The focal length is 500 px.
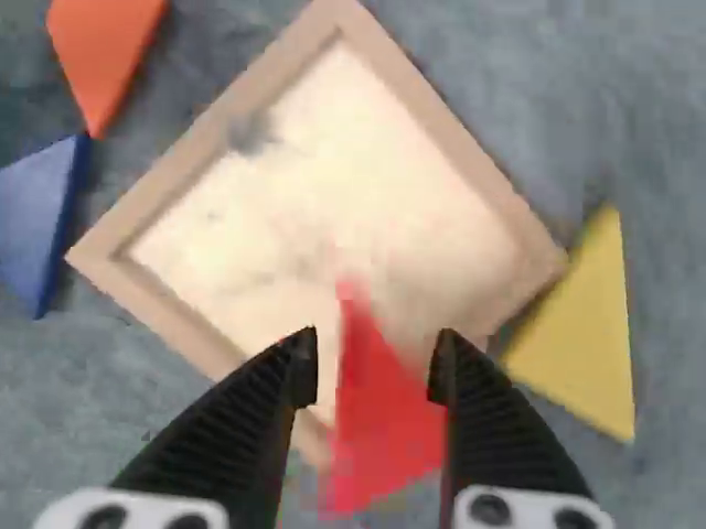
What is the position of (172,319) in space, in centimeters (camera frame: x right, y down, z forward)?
(-6.4, 1.8, 16.6)

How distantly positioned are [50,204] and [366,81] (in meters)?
0.106

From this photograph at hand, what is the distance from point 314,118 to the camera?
0.525 ft

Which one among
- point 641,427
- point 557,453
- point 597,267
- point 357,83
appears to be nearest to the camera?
point 557,453

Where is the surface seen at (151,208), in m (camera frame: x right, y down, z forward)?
(-0.067, -0.018, 0.157)

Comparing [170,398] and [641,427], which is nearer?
[170,398]

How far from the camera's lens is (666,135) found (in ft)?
0.589

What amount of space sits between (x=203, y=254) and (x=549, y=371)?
0.436 feet

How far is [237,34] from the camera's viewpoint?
0.157 m

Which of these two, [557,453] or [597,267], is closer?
[557,453]

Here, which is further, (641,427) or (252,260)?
(641,427)

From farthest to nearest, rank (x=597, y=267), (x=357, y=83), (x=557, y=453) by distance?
(x=597, y=267)
(x=357, y=83)
(x=557, y=453)

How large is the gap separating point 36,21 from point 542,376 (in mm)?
207

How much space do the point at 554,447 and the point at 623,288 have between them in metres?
0.114

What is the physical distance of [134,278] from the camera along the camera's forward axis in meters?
0.163

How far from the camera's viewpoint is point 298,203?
167 mm

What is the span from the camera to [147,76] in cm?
15.7

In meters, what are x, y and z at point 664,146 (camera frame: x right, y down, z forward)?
(0.109, -0.043, 0.180)

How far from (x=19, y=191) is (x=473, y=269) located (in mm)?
151

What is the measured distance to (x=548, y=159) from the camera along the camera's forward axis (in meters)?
0.177

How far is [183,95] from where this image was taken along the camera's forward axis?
160 mm

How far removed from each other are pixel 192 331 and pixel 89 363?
43 mm

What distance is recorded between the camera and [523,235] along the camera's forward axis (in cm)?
17.5
